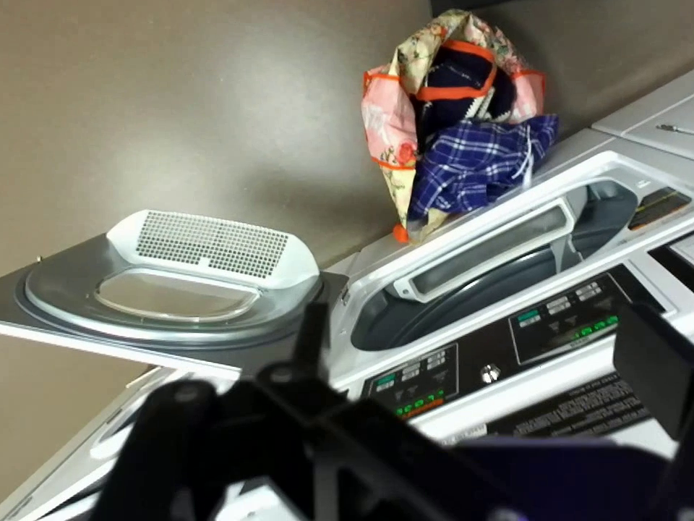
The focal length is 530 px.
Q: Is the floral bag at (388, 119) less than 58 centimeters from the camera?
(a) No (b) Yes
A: a
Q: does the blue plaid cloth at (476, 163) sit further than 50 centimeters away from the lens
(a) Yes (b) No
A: a
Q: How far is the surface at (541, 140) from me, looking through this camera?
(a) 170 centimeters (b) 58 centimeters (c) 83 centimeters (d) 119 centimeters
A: d
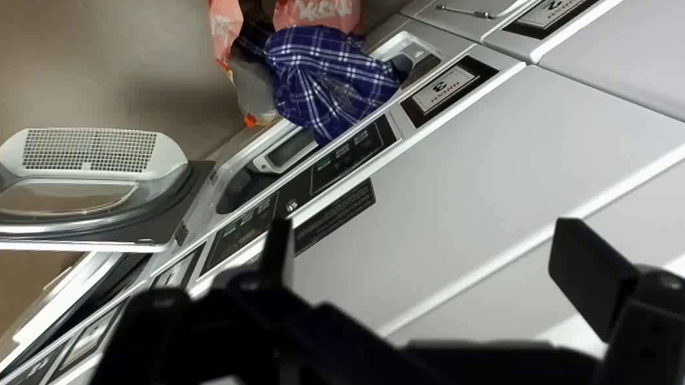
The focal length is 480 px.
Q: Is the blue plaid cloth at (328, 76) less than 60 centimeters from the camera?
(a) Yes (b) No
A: b
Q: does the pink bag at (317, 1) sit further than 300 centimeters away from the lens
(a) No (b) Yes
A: a
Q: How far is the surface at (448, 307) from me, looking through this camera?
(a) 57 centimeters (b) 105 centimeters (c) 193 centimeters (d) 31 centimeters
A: d
